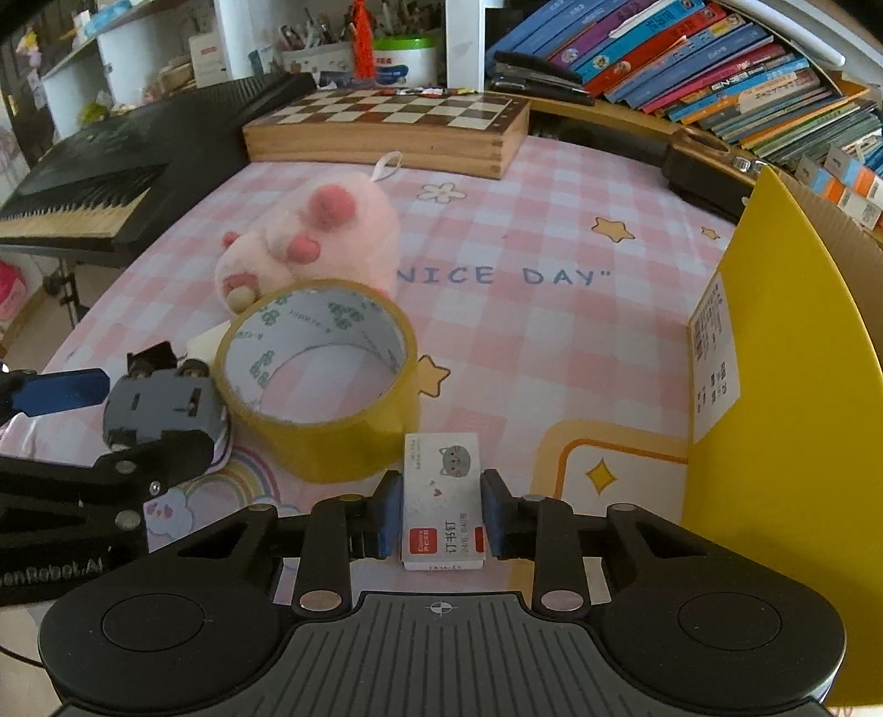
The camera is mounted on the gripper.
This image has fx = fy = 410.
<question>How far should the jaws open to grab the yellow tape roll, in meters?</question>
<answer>approximately 0.074 metres</answer>
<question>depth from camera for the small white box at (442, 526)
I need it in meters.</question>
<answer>approximately 0.129 metres</answer>
